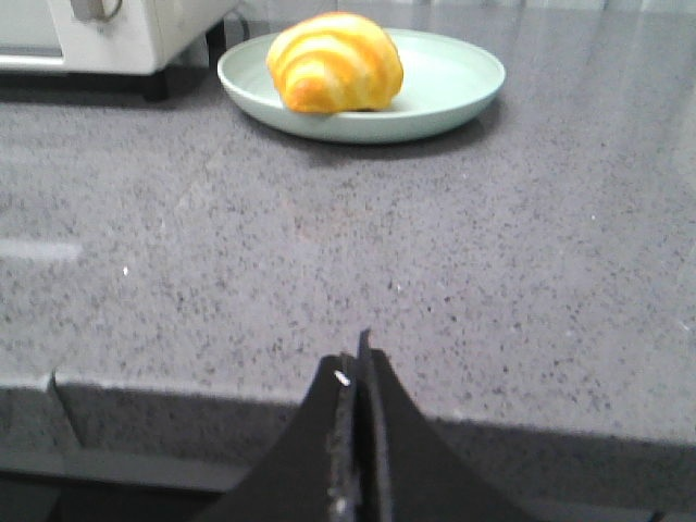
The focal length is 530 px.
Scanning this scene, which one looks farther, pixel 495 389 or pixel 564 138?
pixel 564 138

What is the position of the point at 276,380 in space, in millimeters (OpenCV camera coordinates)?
(-23, 44, 180)

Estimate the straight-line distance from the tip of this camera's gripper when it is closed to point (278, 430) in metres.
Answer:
0.07

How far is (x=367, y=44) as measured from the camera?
1.007ft

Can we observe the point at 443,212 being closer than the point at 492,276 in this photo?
No

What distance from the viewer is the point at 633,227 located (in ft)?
0.85

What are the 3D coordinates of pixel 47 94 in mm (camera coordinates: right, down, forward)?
(-218, -113, 395)

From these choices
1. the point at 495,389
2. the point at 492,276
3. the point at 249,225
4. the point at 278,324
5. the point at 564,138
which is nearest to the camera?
the point at 495,389

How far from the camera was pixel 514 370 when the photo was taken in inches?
7.28

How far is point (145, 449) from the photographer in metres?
0.19

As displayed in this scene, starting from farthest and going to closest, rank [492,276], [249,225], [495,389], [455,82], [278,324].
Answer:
[455,82] → [249,225] → [492,276] → [278,324] → [495,389]

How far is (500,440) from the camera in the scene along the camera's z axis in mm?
171

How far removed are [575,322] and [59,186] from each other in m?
0.26

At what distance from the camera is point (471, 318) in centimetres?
20.6

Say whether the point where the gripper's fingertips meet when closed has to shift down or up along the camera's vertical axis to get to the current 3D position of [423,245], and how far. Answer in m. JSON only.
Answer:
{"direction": "up", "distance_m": 0.033}

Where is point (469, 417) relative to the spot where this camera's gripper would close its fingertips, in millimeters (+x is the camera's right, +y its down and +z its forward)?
(36, 21, 53)

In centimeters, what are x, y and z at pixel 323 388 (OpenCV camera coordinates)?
(-0.4, 2.5, 9.6)

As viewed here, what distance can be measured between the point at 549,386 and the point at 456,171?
156 millimetres

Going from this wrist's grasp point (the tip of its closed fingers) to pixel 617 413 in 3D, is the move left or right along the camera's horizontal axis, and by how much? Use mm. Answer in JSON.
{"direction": "right", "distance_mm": 83}

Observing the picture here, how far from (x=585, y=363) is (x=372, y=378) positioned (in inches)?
4.73

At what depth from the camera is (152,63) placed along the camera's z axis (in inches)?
13.80

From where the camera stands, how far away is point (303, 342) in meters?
0.20

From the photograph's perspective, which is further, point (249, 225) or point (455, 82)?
point (455, 82)

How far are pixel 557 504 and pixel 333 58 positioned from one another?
231mm

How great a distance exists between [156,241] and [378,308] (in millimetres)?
109

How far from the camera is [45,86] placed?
1.278 ft
